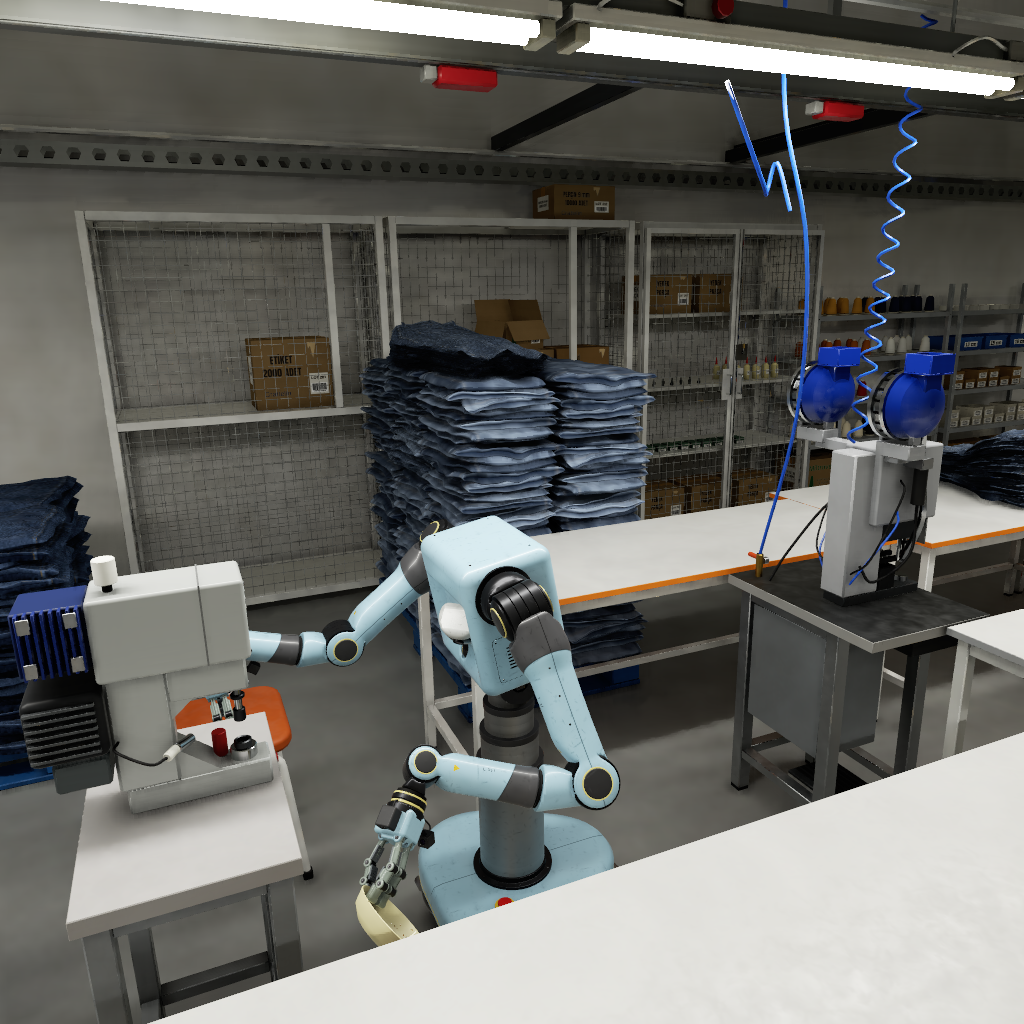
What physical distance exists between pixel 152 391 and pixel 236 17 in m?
3.162

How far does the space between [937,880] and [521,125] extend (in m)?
4.191

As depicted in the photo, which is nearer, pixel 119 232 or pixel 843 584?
pixel 843 584

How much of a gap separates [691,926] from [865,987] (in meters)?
0.228

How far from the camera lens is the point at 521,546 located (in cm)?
166.5

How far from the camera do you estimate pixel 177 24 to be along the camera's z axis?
60.31 inches

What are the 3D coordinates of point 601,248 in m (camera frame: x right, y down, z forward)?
(0.582, -1.713, 5.154)

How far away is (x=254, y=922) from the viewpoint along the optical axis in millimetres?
2160

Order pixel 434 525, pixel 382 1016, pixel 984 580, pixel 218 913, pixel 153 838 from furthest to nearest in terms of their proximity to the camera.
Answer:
pixel 984 580, pixel 218 913, pixel 434 525, pixel 153 838, pixel 382 1016

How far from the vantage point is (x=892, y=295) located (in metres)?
6.297

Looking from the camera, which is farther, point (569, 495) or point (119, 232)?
point (119, 232)

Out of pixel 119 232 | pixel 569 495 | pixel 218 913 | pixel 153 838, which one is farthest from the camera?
pixel 119 232

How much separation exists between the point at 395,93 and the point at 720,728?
12.500ft

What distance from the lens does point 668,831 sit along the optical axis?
98.00 inches

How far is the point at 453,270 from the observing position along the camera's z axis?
15.830ft

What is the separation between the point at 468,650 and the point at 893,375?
130.6cm

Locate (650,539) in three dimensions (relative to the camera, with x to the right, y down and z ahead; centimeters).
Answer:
(50.8, 10.1, 290.6)

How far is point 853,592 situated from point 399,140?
3.689 metres

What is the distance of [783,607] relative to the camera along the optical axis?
2314 mm

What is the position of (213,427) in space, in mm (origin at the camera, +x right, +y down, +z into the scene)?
(-1707, -483, 4535)

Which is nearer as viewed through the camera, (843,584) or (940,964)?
(940,964)

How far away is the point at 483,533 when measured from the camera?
70.13 inches

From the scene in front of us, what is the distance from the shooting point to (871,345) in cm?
604.2
